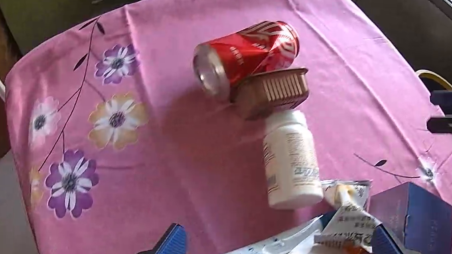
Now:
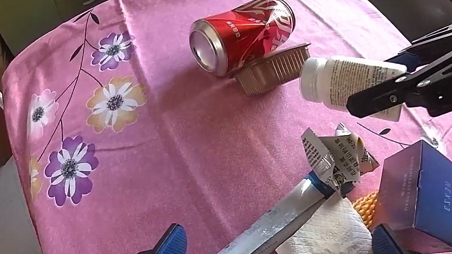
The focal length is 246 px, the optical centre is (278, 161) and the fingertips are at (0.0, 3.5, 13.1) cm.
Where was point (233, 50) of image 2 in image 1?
[235, 76]
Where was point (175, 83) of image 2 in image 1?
[177, 104]
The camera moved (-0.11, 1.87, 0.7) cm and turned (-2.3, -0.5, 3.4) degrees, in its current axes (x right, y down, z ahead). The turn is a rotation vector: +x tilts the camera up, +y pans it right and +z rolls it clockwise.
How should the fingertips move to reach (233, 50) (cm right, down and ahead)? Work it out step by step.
Same point in image 1: (235, 76)
Lens distortion: too large to triangulate
Depth ≈ 20.6 cm
Right of the camera ≈ -4.2 cm
Down from the camera ≈ -10.1 cm
Offset = (right, down, depth) − fingertips = (-4.2, -10.1, 20.6) − (0.0, 3.5, 13.1) = (-4.2, -13.6, 7.5) cm
Would closing now pinch that exact spot? no
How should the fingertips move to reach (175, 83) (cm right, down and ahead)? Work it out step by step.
Same point in image 1: (177, 104)
Lens distortion: too large to triangulate
Depth ≈ 23.4 cm
Right of the camera ≈ -10.9 cm
Down from the camera ≈ -8.3 cm
Offset = (right, down, depth) − fingertips = (-10.9, -8.3, 23.4) − (0.0, 3.5, 13.1) = (-10.9, -11.8, 10.3) cm
Would closing now pinch that exact spot? no
